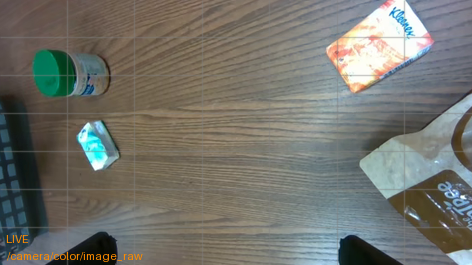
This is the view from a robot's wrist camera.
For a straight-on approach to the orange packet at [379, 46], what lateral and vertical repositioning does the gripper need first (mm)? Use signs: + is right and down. [129, -55]
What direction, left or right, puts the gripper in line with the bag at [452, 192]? right
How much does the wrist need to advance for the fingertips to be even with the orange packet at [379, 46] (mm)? 186
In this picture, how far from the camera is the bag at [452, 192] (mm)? 216
